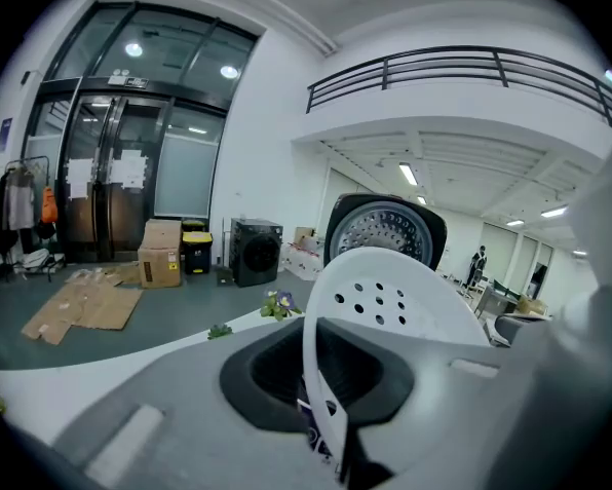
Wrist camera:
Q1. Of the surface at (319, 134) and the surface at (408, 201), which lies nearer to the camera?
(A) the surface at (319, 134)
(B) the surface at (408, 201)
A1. (B)

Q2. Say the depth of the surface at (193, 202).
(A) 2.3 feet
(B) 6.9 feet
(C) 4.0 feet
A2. (B)

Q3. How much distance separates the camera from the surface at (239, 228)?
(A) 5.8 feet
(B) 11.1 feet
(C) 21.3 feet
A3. (A)

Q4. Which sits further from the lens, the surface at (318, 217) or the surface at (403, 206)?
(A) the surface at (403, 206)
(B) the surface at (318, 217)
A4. (B)

